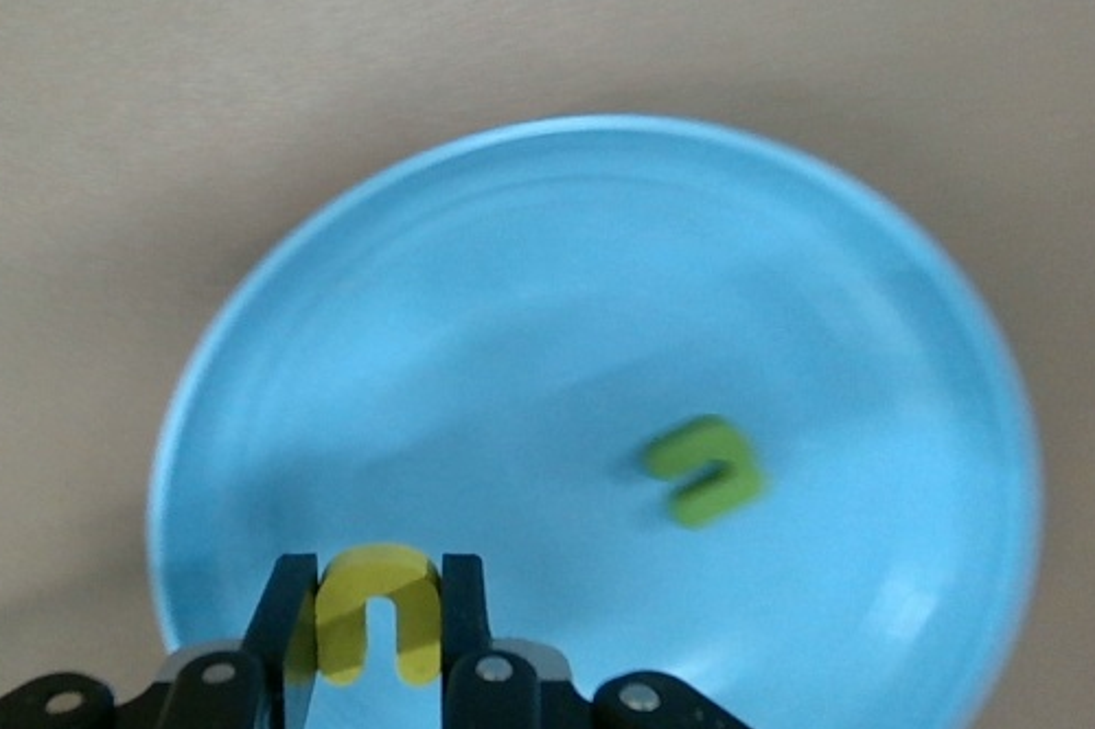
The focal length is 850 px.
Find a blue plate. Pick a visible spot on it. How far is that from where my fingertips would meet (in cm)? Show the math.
Where the fingertips would meet: pixel (376, 604), depth ≈ 16.4 cm
Blue plate: pixel (450, 366), depth ≈ 19.8 cm
Ahead = object depth − fingertip depth = 19.8 − 16.4 = 3.4 cm
Right of the fingertips ≈ 1.5 cm
Down from the fingertips ≈ -4.3 cm
Distance = √(ahead² + right² + down²) = √(3.4² + 1.5² + (-4.3)²) = 5.7 cm
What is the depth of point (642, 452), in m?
0.203
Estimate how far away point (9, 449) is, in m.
0.209
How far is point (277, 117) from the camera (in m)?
0.193
